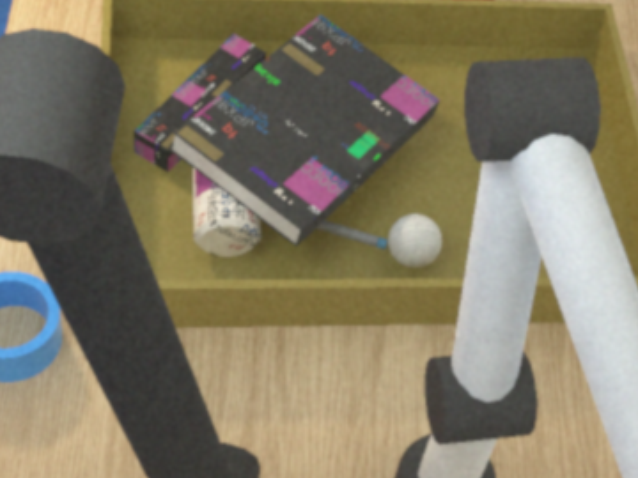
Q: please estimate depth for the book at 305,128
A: Approximately 1.46m.
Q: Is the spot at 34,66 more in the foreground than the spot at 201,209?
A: Yes.
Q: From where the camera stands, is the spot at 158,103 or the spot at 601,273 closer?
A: The spot at 601,273.
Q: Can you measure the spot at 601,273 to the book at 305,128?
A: Approximately 0.56m.
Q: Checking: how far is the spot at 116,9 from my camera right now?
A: Approximately 1.58m.
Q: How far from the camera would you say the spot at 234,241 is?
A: Approximately 1.44m.
